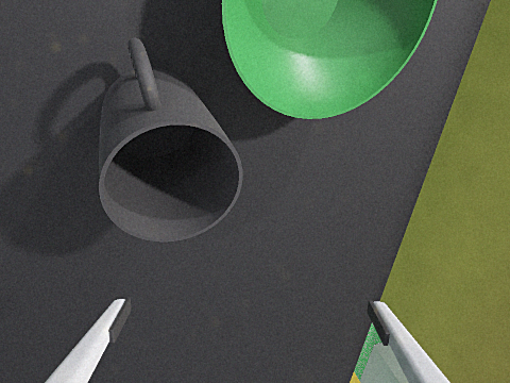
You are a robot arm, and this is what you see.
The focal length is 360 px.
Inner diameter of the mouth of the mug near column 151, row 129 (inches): 3.4
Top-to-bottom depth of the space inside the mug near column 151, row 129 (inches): 4.6
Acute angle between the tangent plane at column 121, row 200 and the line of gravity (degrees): 1
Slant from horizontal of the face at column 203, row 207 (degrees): 89
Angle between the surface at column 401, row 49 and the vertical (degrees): 22
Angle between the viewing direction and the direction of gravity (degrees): 40
